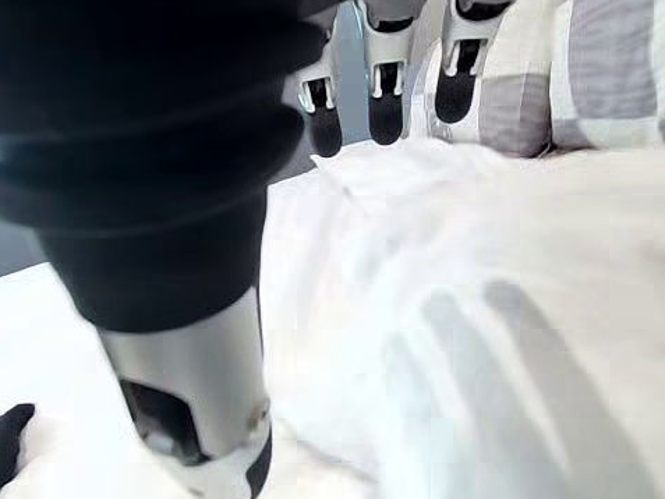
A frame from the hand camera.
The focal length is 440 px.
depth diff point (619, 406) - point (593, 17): -299mm
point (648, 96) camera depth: 377mm
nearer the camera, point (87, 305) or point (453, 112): point (87, 305)
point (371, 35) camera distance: 156mm
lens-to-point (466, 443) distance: 161mm
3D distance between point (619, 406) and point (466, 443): 51mm
